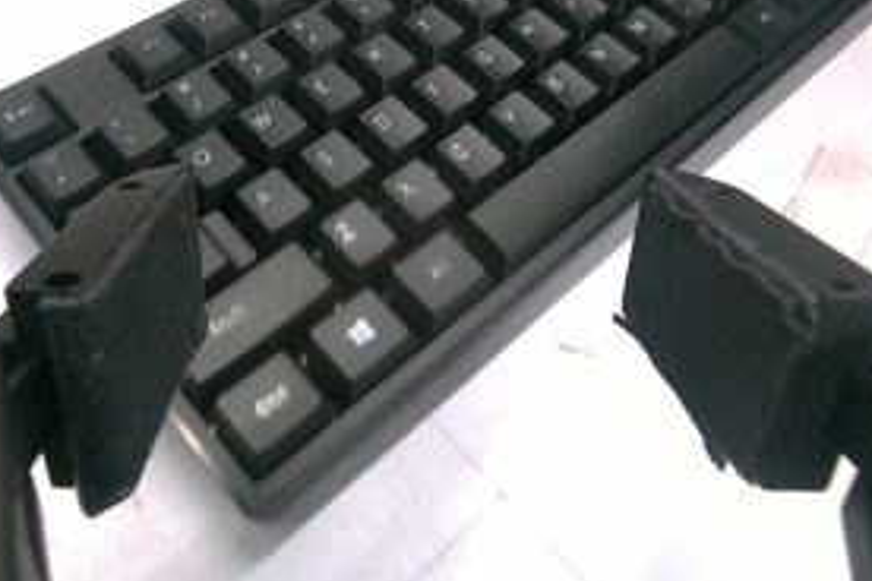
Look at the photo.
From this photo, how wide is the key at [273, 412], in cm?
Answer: Roughly 1.9 cm
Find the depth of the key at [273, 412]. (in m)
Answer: Roughly 0.137 m
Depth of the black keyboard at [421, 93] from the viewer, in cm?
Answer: Roughly 17.9 cm
